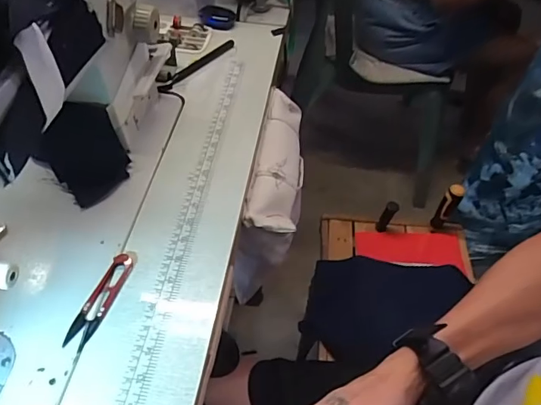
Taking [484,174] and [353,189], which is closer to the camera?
[484,174]

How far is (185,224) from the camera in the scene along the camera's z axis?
53.1 centimetres

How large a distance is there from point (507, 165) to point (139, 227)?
0.85m

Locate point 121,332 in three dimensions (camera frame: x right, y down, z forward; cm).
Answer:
(-14.1, 12.3, 44.7)

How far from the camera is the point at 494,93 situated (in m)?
1.40

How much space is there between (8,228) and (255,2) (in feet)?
1.91

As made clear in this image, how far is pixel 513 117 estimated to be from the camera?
1008 millimetres

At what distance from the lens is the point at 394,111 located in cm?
183.0

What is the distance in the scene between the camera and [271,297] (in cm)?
131.5

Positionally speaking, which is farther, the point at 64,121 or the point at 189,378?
the point at 64,121

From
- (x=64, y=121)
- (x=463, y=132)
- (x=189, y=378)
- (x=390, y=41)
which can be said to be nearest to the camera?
(x=189, y=378)

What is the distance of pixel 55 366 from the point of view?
1.394ft

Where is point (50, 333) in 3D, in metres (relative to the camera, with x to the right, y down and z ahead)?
(-0.209, 0.124, 0.447)

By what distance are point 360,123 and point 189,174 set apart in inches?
52.34

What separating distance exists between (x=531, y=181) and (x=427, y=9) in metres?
0.47

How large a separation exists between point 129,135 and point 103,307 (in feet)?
0.75

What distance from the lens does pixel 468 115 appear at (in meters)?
1.73

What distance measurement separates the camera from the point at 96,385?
1.364ft

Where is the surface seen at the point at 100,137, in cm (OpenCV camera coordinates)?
(-19.8, -7.6, 55.0)

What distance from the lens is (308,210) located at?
1.50 meters

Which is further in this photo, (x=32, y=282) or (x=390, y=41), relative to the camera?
(x=390, y=41)

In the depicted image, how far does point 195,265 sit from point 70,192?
0.599 ft

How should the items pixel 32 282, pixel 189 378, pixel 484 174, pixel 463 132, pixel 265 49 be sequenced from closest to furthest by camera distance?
pixel 189 378 → pixel 32 282 → pixel 265 49 → pixel 484 174 → pixel 463 132
